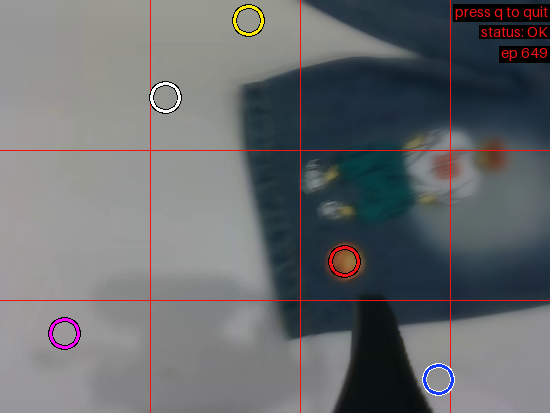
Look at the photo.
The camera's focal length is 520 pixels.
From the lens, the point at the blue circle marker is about 0.356 meters away.
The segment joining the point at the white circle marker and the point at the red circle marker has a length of 0.174 meters.
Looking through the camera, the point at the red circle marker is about 0.366 meters away.
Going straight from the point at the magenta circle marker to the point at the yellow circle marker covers 0.259 meters.
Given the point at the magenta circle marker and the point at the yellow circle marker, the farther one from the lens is the point at the yellow circle marker.
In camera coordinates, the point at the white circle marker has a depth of 0.383 meters.
